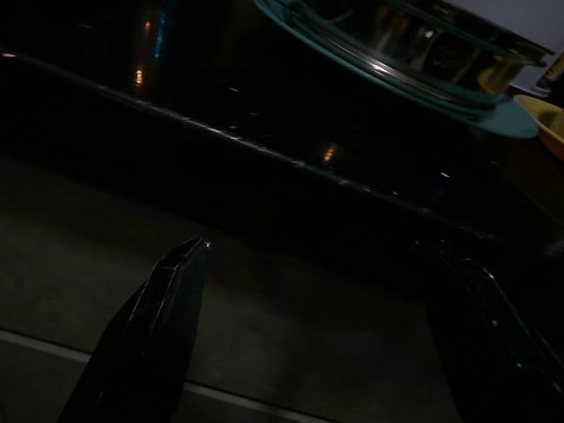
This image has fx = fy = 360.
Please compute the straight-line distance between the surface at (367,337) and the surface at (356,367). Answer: 4 cm
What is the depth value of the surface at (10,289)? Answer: 20 cm
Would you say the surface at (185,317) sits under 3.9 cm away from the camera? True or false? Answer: False
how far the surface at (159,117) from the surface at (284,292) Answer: 11 cm
